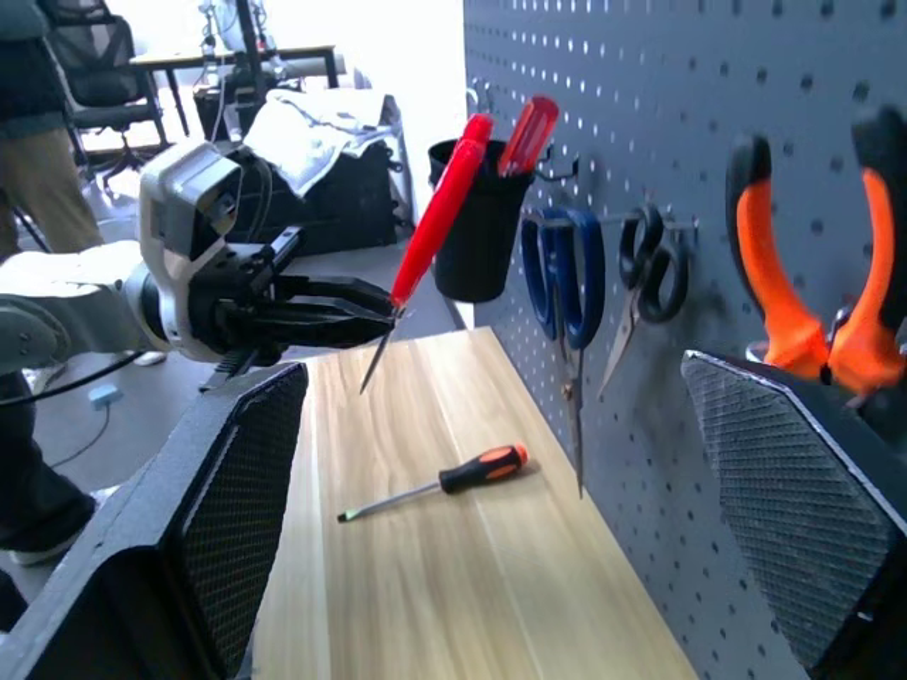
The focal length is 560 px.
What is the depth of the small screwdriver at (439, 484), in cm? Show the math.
Physical span ≈ 17.9 cm
Edges: (340, 522), (526, 452)
Apparent span = √((526 − 340)² + (522 − 452)²) = 199 px
Depth = focal length × physical span / apparent span = 560 × 17.9 / 199 = 50.4 cm
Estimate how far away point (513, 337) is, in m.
0.657
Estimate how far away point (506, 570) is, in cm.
43.5
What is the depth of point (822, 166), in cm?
19.5
